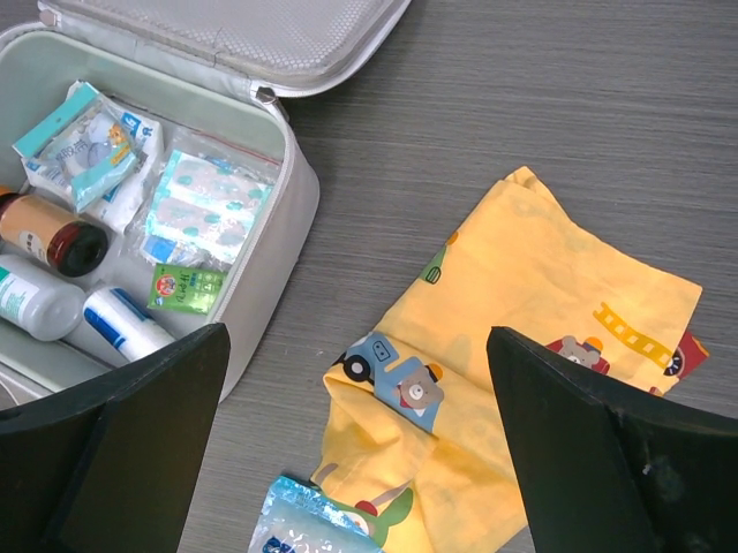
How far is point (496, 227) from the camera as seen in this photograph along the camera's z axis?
331mm

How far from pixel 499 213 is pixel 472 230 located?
2.4 cm

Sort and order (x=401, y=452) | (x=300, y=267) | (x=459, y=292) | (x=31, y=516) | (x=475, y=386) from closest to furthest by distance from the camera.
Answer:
(x=31, y=516) → (x=401, y=452) → (x=475, y=386) → (x=459, y=292) → (x=300, y=267)

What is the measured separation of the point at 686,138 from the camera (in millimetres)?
342

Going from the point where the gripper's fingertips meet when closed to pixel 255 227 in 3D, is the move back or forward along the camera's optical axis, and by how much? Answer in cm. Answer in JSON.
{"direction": "forward", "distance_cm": 13.1}

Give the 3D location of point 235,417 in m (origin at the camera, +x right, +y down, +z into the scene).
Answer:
(-0.095, 0.102, 0.339)

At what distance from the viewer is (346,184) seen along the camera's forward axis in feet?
1.199

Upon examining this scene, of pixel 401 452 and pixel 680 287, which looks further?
pixel 680 287

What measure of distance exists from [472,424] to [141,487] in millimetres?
222

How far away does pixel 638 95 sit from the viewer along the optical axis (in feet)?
1.158

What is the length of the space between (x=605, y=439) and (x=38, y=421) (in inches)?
3.69

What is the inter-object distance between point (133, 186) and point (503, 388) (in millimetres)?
338

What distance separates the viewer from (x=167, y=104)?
0.354m

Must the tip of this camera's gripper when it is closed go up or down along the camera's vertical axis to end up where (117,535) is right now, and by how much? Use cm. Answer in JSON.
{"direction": "down", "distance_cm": 3.0}

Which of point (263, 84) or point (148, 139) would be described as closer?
point (263, 84)

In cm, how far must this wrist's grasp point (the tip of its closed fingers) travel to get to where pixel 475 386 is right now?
17.5

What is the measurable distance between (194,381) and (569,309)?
269 millimetres

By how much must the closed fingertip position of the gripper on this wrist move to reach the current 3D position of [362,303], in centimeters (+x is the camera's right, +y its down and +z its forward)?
(0.2, -0.1, 19.6)

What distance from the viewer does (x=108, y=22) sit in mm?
306

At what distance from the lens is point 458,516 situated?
28.4cm

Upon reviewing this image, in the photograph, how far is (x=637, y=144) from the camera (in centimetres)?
34.5

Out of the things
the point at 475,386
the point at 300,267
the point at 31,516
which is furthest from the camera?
the point at 300,267

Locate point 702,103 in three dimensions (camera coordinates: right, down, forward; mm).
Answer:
(263, -138, 346)

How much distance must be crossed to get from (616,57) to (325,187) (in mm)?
257

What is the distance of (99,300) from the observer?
32.6cm

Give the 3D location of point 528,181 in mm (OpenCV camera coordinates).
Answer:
(126, -76, 343)

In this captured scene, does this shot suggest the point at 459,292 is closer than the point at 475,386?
No
